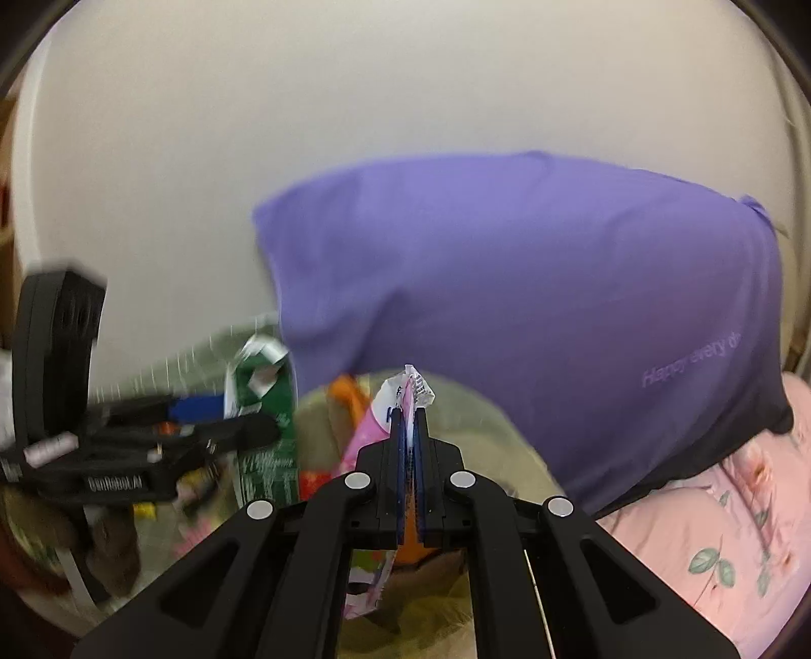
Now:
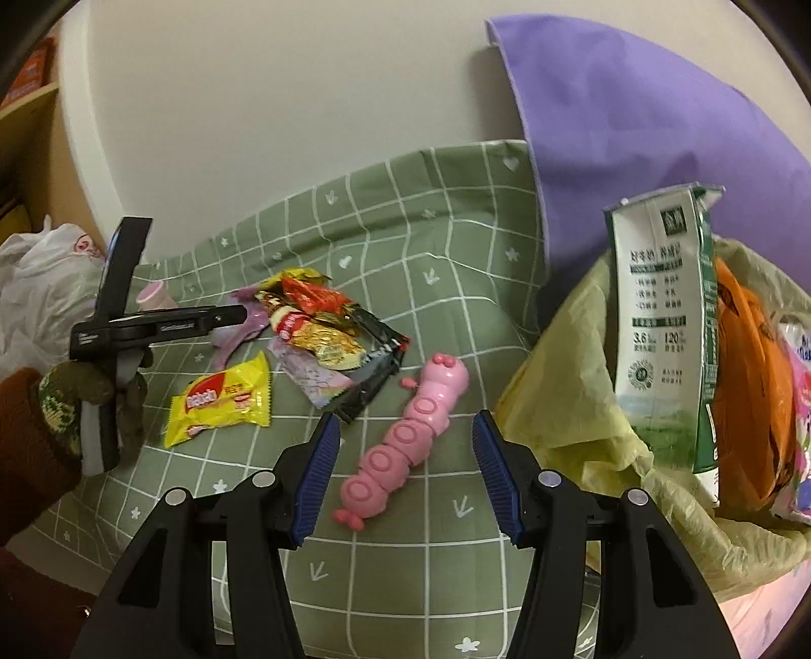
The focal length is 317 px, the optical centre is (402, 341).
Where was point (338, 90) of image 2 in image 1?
[182, 278]
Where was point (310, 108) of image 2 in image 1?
[169, 292]
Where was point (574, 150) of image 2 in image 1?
[306, 318]
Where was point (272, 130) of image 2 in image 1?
[150, 306]
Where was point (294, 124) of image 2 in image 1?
[162, 303]
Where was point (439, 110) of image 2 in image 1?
[246, 287]
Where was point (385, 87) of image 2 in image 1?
[209, 274]
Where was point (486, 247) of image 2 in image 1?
hidden
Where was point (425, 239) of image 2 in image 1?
hidden
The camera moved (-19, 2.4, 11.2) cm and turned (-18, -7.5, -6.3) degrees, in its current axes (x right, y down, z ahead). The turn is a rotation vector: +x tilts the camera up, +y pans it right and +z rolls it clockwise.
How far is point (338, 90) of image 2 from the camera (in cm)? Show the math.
In image 1: (182, 278)
Lens distortion: too large to triangulate
Depth by eye ≈ 25.2 cm
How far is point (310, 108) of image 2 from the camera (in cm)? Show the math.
In image 1: (169, 292)
Lens distortion: too large to triangulate
Depth by eye ≈ 26.7 cm
